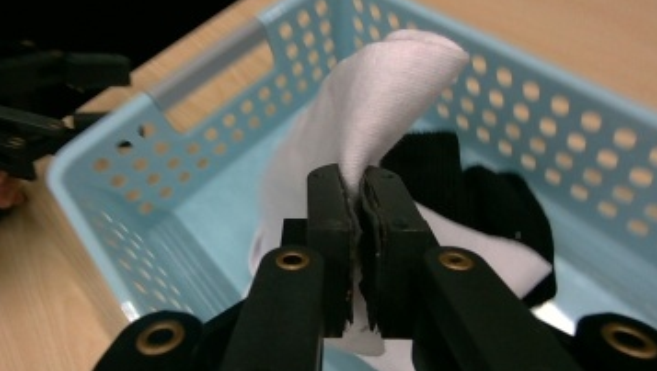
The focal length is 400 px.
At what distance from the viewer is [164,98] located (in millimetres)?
217

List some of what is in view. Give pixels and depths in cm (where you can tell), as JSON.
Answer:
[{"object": "blue basket", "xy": [569, 125], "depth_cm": 19.7}, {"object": "black garment", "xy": [477, 195], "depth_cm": 22.1}, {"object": "white cloth", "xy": [367, 100]}]

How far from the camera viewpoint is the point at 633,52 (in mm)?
297

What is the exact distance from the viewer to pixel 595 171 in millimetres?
202

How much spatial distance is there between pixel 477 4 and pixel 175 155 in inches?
11.07

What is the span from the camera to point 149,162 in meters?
0.232

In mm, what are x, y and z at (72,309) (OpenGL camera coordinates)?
(-160, -77, -245)

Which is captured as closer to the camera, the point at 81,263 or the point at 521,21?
the point at 81,263

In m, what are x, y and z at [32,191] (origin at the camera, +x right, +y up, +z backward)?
(-0.228, -0.005, -0.297)

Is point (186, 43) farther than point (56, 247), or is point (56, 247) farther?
point (186, 43)

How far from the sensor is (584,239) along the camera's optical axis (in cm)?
22.6

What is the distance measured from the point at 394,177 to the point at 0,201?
29.0 cm

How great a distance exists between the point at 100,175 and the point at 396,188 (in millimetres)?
183

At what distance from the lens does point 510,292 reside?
2.51 inches

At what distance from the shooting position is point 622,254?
21.8 cm

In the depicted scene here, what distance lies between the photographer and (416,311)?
79 millimetres

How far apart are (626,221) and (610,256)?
23 millimetres

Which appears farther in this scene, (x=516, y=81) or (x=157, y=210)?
(x=157, y=210)
